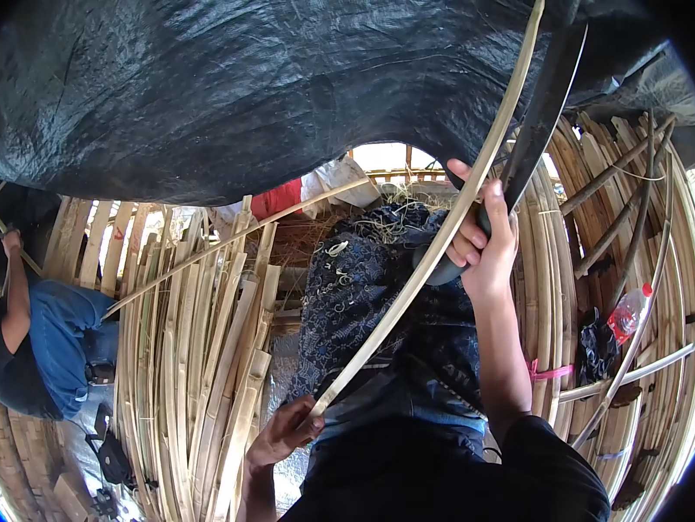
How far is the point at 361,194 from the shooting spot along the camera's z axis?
3.594ft

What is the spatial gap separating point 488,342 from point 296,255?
91.3 centimetres

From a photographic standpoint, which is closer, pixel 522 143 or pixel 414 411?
pixel 522 143

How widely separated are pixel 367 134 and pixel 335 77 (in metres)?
0.299

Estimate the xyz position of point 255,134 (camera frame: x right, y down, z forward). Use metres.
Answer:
(-0.202, -0.285, 0.526)

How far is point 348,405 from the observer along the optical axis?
422 mm

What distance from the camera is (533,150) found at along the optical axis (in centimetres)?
20.6

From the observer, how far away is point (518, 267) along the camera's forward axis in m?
0.510

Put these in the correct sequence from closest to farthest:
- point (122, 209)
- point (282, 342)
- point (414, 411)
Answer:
point (414, 411), point (282, 342), point (122, 209)

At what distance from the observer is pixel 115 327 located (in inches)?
24.16

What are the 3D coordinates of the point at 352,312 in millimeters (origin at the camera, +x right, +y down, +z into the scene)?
(9, 98, 501)

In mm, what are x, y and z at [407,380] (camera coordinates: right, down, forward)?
(116, 221, 455)

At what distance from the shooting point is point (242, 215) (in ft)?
2.093

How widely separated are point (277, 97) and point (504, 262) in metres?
0.486

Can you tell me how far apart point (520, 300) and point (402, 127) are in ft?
1.861

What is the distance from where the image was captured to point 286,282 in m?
1.097

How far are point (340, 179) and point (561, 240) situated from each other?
2.624ft

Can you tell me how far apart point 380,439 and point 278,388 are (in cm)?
28.3

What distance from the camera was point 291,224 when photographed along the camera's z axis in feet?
3.908

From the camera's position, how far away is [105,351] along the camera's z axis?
58.0 centimetres

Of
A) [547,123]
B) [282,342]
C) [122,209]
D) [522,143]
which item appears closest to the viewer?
[547,123]

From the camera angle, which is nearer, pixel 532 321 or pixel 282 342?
pixel 532 321

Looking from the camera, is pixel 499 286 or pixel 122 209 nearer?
pixel 499 286
